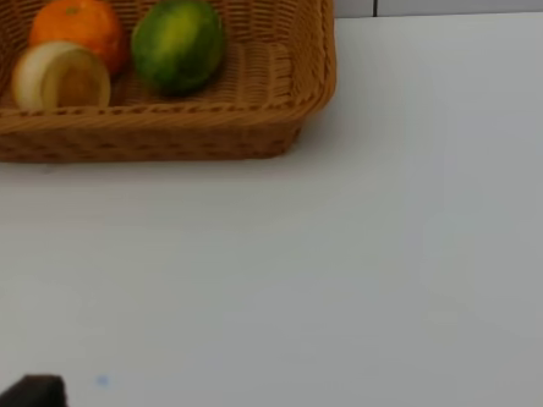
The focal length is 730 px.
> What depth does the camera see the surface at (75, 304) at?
47.3 centimeters
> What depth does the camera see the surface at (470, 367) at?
42.2 centimeters
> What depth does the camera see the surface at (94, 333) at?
45.7 centimeters
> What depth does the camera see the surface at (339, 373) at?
42.5 centimeters
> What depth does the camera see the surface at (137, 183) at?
54.8 centimeters
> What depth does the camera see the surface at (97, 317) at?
46.5 centimeters
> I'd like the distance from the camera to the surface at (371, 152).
55.6 centimeters
